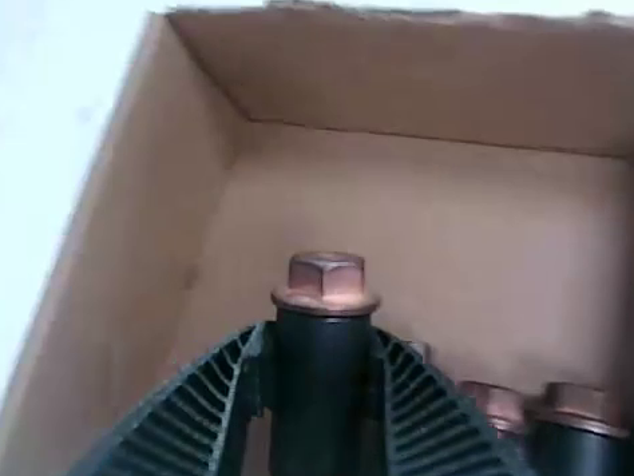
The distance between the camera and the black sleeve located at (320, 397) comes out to 126 mm.
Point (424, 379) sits 111 mm from the camera.
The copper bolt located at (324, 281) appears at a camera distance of 126 mm.
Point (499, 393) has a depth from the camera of 140 mm.
